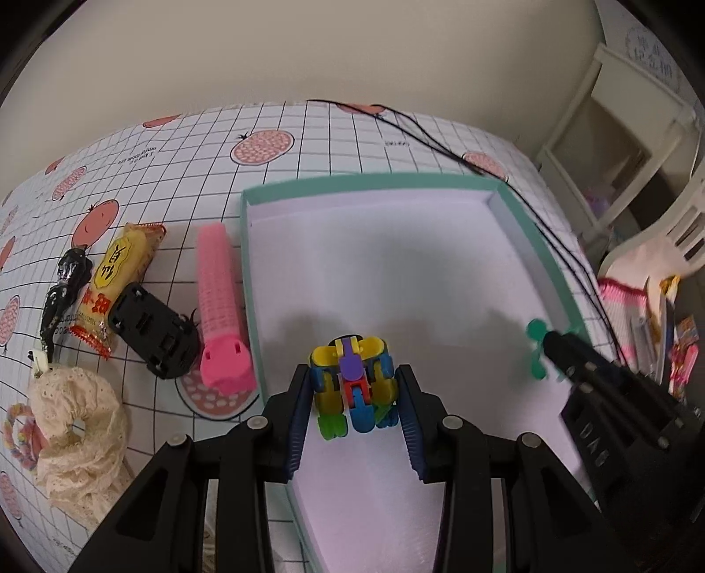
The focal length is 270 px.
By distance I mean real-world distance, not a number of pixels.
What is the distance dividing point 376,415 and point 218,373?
0.08 m

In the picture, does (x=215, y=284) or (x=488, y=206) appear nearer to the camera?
(x=215, y=284)

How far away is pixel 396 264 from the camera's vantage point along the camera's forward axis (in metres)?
0.18

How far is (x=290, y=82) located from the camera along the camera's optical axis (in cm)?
29.1

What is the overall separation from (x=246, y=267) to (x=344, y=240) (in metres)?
0.07

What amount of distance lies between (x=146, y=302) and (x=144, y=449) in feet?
0.30

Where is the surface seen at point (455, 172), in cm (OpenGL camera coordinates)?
(11.4, 14.3, -25.4)

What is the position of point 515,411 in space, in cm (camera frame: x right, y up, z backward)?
(11.2, -7.3, -15.1)

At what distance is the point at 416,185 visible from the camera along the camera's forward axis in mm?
203

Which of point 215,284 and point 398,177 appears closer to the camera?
point 215,284

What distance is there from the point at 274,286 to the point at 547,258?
21.7cm

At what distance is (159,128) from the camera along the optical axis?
24.2 cm

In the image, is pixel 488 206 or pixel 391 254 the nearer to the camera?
pixel 391 254

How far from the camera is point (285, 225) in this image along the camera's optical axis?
18.7 cm

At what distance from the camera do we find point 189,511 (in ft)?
0.15

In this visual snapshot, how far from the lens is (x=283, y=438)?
72 millimetres

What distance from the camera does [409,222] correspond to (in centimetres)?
20.4

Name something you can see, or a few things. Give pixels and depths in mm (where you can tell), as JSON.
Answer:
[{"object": "colourful block toy", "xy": [350, 386], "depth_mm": 99}, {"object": "teal tray", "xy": [251, 247]}]
